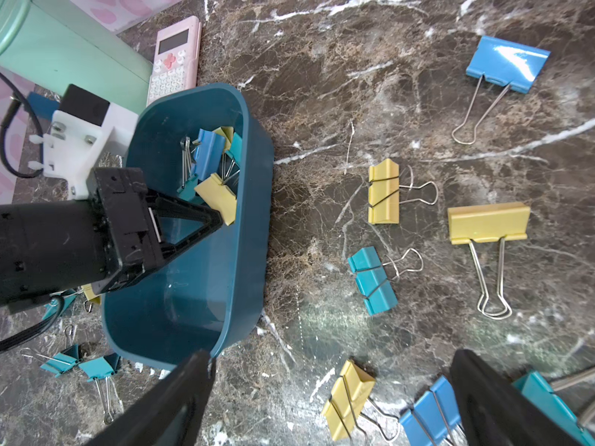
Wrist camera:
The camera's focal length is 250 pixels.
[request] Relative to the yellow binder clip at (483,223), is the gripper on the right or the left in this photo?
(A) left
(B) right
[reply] A
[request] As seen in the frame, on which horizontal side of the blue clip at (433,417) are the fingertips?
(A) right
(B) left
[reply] B
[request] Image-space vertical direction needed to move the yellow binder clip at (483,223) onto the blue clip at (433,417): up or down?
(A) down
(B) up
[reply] A
